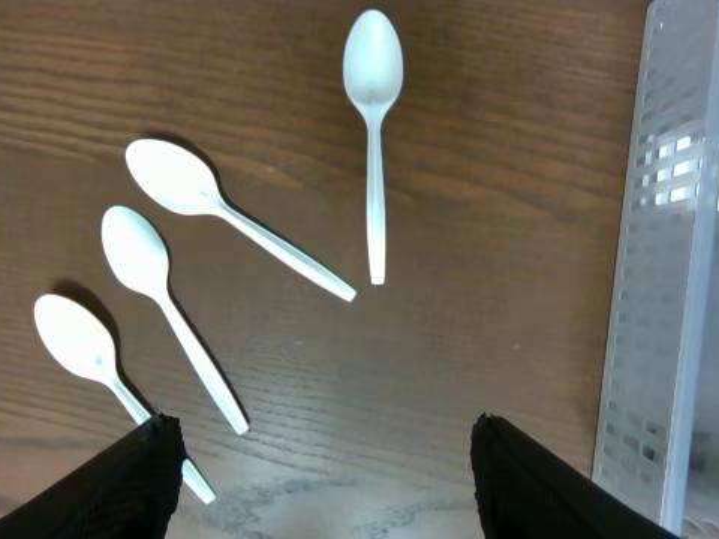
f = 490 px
gap between jaw tips and the white spoon at (372,50)?
Options: 466 millimetres | 266 millimetres
266 millimetres
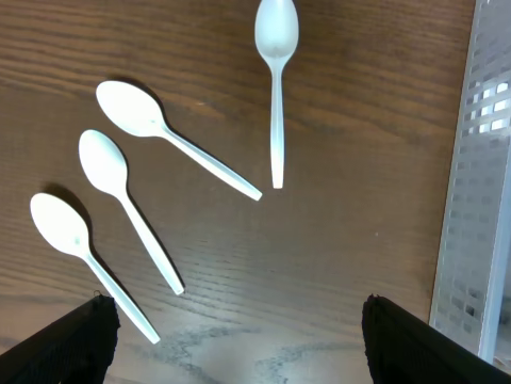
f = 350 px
gap between jaw tips and the white spoon at (277,22)?
Options: 266 millimetres | 565 millimetres | 1200 millimetres
266 millimetres
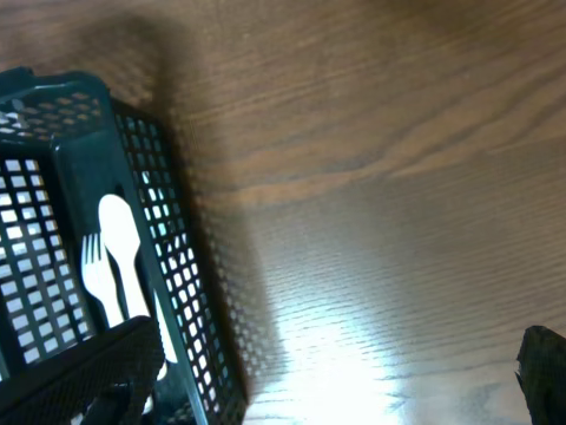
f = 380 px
gap between jaw tips and the dark basket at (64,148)?
Options: 2527 millimetres | 644 millimetres | 325 millimetres | 1276 millimetres
325 millimetres
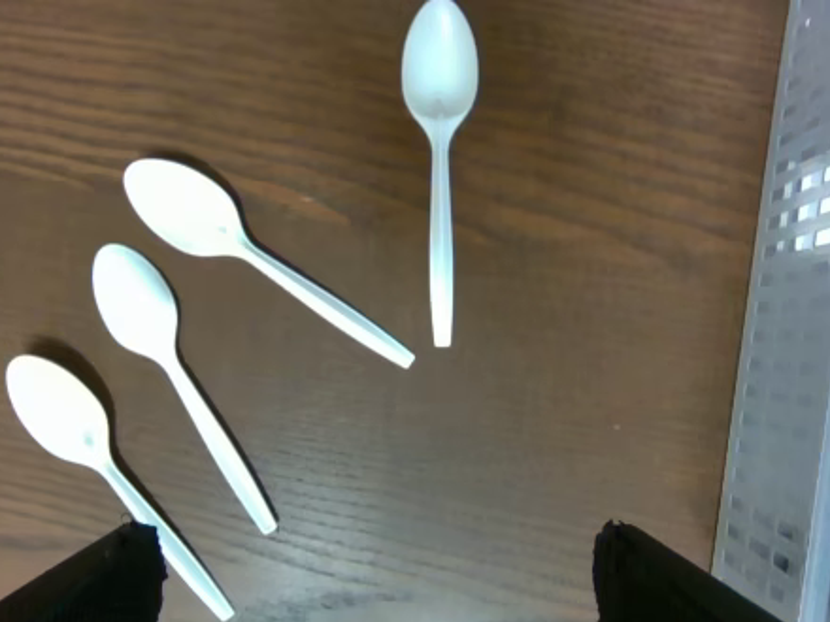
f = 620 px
gap between jaw tips and the white spoon at (438,46)?
Options: 70 millimetres | 137 millimetres | 268 millimetres
268 millimetres
